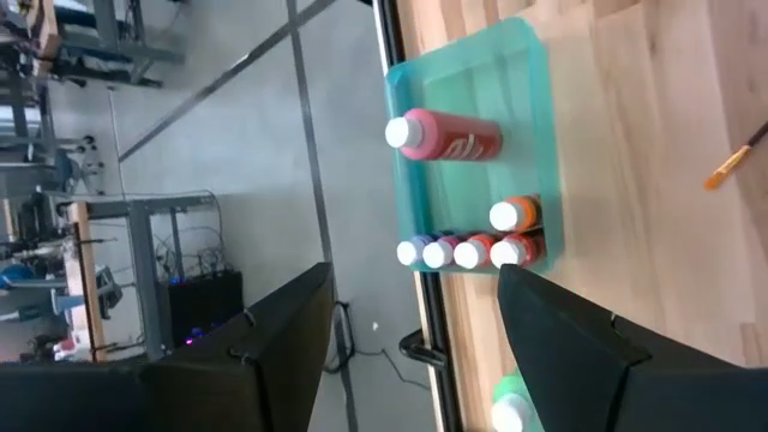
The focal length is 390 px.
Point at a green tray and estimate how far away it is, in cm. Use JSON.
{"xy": [481, 78], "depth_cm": 46.9}
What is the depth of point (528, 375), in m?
0.090
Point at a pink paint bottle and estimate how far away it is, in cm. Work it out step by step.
Position in the image: (433, 136)
Edge pixels: (439, 159), (447, 114)
Size in the image = sqrt((447 - 439)^2 + (159 - 114)^2) = 46 px
Real size: about 4.4 cm
Distance from the camera = focal length * real size / size in the image = 390 * 4.4 / 46 = 37.3 cm
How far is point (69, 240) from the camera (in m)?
1.945
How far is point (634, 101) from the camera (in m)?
0.365
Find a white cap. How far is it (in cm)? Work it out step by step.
Position in the image: (403, 132)
Edge pixels: (385, 132), (421, 132)
Size in the image = 421 - 385 = 36 px
Real size: about 3.3 cm
Distance from the camera = focal length * real size / size in the image = 390 * 3.3 / 36 = 35.8 cm
